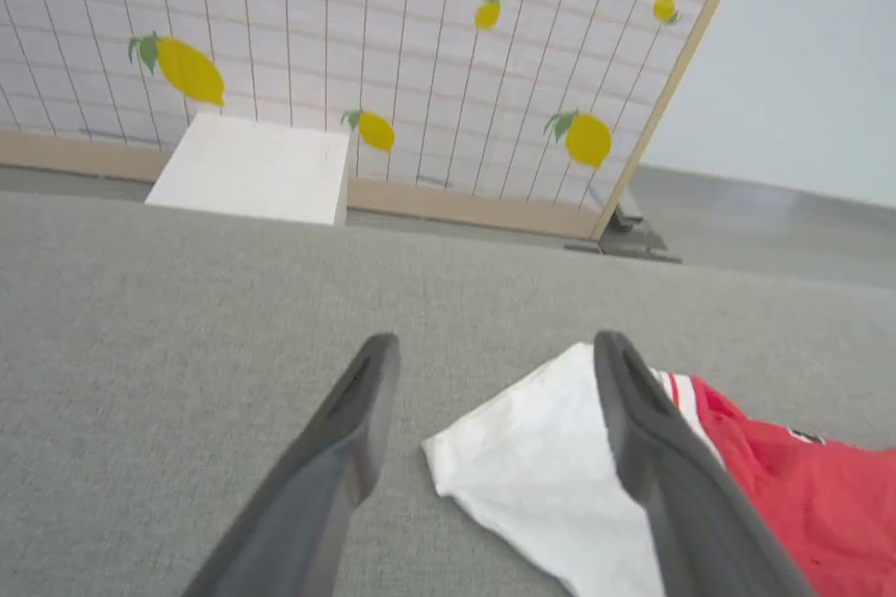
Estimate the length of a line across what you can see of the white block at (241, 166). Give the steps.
Physical size: about 23.1 cm
Edges: (170, 158), (345, 178)
Size in pixels = sqrt((345 - 170)^2 + (178 - 158)^2) = 176 px
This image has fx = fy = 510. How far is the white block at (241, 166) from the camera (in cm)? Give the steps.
Depth = focal length * physical size / size in pixels = 510 * 23.1 / 176 = 66.9 cm
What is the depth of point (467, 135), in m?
0.803
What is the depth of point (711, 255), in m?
1.044
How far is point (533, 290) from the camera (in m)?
0.330
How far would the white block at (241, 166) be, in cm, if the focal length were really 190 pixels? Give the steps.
Depth = focal length * physical size / size in pixels = 190 * 23.1 / 176 = 24.9 cm
